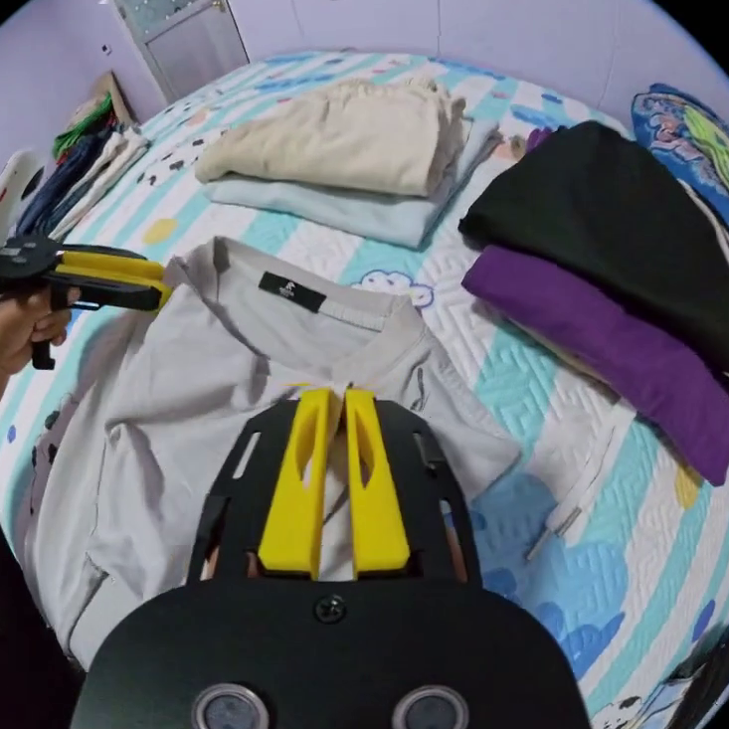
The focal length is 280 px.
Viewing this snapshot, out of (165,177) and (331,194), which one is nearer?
(331,194)

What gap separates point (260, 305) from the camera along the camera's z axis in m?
0.250

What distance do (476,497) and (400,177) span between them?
0.283 m

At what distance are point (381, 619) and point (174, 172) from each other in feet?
2.196

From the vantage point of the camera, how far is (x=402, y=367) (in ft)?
0.671

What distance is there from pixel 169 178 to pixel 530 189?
584mm

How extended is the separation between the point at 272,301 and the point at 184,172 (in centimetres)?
41.5

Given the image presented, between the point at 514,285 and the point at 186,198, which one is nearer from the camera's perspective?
the point at 514,285

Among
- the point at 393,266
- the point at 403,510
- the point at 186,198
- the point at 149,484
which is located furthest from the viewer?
the point at 186,198

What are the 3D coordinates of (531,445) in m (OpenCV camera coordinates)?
(0.133, 0.059, 0.193)

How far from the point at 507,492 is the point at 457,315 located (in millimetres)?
148

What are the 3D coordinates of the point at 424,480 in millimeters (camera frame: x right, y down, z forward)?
(18, 34, 77)

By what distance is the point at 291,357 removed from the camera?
22.6 cm

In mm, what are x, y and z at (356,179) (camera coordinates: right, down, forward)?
(-4, -187, 252)

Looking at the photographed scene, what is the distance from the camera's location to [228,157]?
27.3 centimetres

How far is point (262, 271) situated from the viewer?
0.263 m

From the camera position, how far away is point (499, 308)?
196mm

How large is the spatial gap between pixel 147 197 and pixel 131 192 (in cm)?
10.1

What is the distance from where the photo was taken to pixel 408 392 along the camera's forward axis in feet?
0.663

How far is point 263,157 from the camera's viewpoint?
0.854ft

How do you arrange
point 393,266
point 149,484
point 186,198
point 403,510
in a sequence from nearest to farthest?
point 403,510 < point 149,484 < point 393,266 < point 186,198

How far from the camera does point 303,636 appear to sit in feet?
0.112
